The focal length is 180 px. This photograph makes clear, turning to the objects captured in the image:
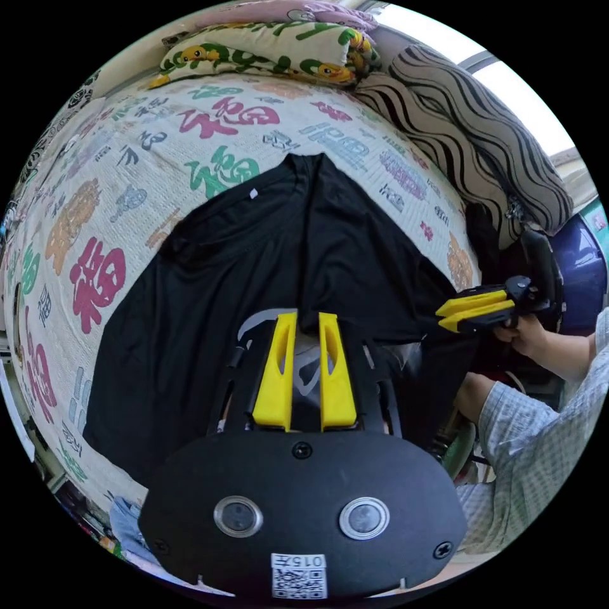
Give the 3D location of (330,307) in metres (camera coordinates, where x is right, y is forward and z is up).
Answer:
(0.033, 0.241, 0.003)

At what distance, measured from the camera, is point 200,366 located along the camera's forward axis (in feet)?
0.616

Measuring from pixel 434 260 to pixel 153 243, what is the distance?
555 mm

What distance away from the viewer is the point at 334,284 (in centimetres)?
24.6

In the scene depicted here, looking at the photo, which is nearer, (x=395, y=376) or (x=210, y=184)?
(x=210, y=184)

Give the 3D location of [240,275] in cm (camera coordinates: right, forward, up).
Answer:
(-8.2, 21.0, 4.4)

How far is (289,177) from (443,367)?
0.503 m

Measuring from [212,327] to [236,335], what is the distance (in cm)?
3.1

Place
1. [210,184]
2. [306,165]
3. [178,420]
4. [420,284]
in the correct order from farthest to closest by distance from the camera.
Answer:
[420,284], [306,165], [210,184], [178,420]

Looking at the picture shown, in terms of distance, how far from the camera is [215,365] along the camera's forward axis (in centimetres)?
19.4

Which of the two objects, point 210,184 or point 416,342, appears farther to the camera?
point 416,342

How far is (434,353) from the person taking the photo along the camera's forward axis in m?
0.322

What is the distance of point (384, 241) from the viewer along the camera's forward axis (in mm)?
281

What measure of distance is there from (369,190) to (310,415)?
0.426 metres

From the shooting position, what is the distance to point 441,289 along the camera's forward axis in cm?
34.0

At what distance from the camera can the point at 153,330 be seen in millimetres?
169

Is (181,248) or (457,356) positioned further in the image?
(457,356)

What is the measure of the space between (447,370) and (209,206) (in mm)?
574

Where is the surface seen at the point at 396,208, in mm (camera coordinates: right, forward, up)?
(205, 331, 229)

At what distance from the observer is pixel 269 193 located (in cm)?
23.1

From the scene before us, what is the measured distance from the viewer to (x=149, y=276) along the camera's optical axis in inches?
6.65

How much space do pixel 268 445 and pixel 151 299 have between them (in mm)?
224

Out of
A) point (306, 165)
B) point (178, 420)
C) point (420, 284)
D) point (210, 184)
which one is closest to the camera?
point (178, 420)
